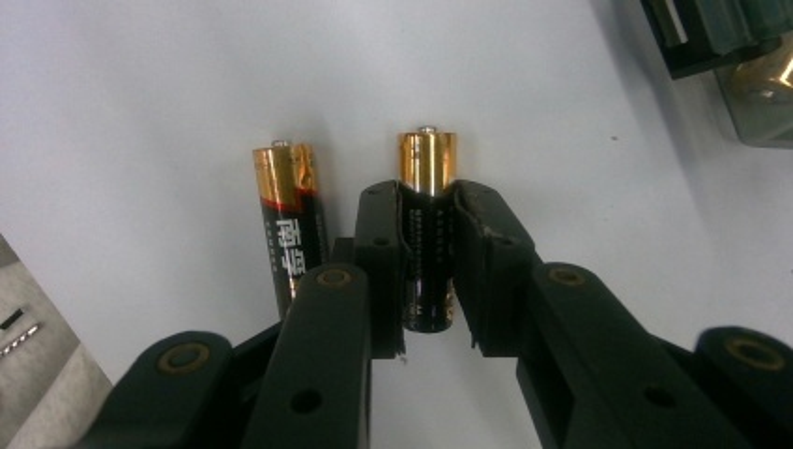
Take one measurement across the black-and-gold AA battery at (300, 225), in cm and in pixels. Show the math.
Actual span ≈ 1.3 cm
Edges: (267, 231), (322, 222)
Span in the image = √((322 - 267)² + (231 - 222)²) = 56 px
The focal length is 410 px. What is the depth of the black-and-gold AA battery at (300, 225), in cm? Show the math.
Depth = focal length × actual span / span in the image = 410 × 1.3 / 56 = 9.5 cm
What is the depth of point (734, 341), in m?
0.06
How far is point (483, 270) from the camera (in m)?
0.07
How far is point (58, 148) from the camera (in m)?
0.11
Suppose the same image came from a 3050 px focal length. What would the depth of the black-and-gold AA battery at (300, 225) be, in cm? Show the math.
Depth = focal length × actual span / span in the image = 3050 × 1.3 / 56 = 70.8 cm
